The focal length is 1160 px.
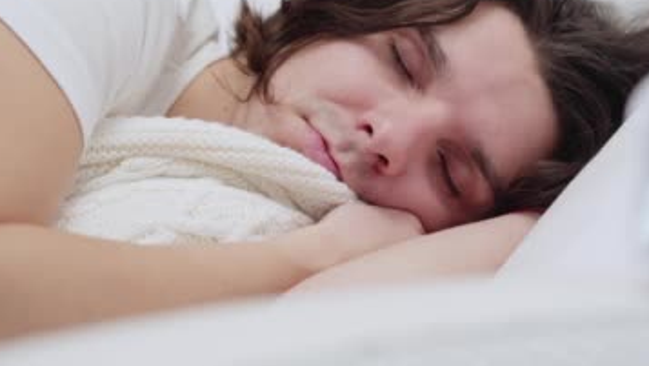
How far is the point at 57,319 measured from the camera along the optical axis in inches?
33.9

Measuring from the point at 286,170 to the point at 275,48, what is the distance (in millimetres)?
239

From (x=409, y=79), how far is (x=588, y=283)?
64 centimetres

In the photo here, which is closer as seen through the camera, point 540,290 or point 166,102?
point 540,290

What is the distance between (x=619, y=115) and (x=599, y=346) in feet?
2.73

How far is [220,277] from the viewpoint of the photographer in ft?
3.17

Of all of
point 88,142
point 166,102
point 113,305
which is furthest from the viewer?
point 166,102

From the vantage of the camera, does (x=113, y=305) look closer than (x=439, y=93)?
Yes

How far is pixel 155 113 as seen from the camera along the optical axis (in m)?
1.28

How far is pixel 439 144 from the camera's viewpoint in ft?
3.80

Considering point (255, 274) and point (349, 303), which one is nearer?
point (349, 303)

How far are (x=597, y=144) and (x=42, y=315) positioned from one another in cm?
65

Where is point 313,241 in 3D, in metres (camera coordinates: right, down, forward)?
(-0.01, 0.05, 1.07)

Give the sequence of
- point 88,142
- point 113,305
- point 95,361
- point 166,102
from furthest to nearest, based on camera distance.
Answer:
point 166,102 → point 88,142 → point 113,305 → point 95,361

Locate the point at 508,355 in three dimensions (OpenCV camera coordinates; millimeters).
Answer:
(77, 73, 490)

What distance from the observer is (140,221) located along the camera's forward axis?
40.3 inches

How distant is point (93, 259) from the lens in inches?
35.0

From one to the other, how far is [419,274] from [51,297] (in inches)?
12.4

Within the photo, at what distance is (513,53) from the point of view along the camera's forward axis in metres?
1.21

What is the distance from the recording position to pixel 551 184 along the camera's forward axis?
1189mm

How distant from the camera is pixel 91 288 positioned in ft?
2.88

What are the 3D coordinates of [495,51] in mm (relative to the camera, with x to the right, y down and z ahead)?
(177, -136, 1196)

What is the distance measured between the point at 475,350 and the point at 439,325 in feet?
0.06
